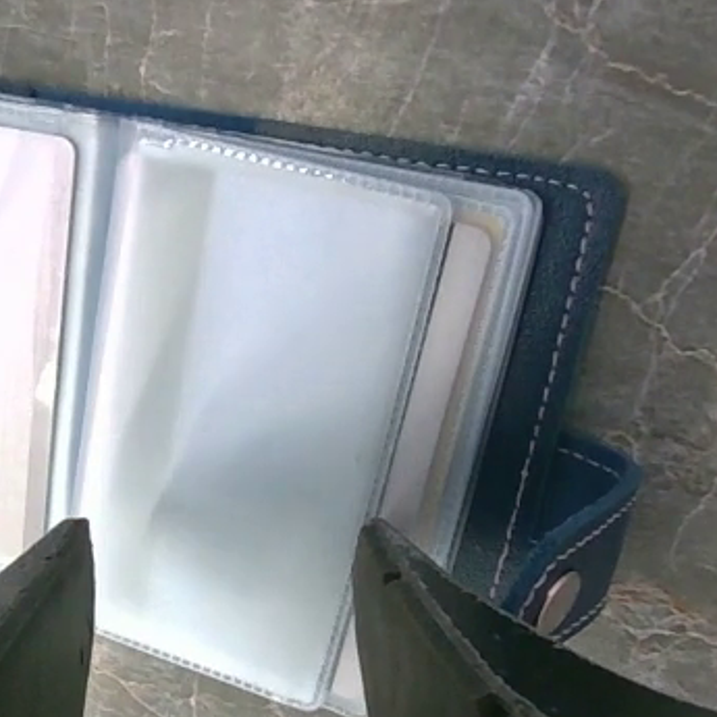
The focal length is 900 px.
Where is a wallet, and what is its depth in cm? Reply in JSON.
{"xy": [190, 327], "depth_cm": 15.9}
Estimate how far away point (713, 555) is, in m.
0.143
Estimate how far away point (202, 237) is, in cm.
15.4
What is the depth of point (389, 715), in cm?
11.4
